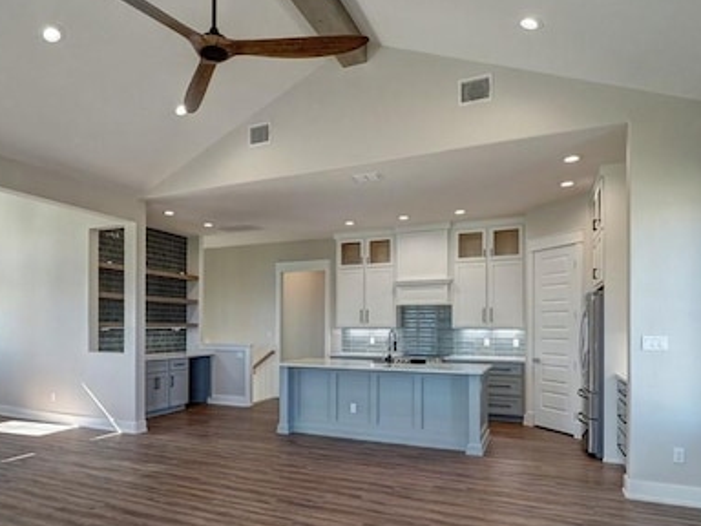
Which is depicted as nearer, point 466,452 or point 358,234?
point 466,452

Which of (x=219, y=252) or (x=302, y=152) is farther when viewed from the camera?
(x=219, y=252)

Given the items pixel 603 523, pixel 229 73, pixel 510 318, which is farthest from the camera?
pixel 510 318

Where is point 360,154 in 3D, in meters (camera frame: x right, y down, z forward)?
(0.06, -0.99, 5.13)

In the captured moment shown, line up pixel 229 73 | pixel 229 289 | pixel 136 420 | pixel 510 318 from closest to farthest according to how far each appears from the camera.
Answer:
pixel 229 73 → pixel 136 420 → pixel 510 318 → pixel 229 289

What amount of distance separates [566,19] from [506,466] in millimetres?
3644

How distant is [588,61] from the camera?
13.7ft

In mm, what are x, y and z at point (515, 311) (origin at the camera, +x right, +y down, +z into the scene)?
(2267, 722, 7614)

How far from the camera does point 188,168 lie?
595 cm

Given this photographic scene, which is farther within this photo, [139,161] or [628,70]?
[139,161]

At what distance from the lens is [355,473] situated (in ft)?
14.8

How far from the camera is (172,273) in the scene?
25.9ft

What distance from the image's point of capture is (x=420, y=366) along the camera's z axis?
592cm

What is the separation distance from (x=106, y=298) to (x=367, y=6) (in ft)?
15.2

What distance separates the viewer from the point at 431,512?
3.61 m

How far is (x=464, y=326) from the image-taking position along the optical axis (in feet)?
25.9

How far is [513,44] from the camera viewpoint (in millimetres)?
4262

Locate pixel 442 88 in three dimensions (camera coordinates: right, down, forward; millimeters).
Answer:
(761, -1474, 4884)

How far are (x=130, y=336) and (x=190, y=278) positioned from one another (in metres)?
2.18

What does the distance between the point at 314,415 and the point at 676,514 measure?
3.64 meters

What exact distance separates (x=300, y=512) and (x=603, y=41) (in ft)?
12.4

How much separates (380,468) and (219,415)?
3539 millimetres

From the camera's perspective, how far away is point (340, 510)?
11.7ft
